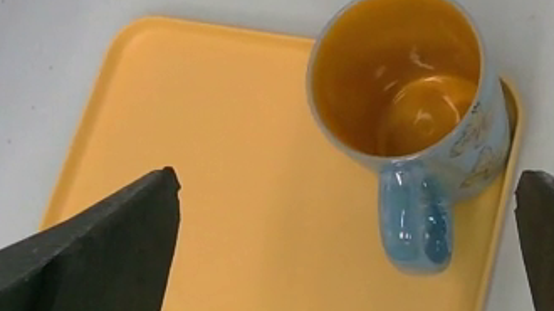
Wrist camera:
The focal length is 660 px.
### Robot, is the yellow tray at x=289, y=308 under 39cm from your finger tips? True or false?
true

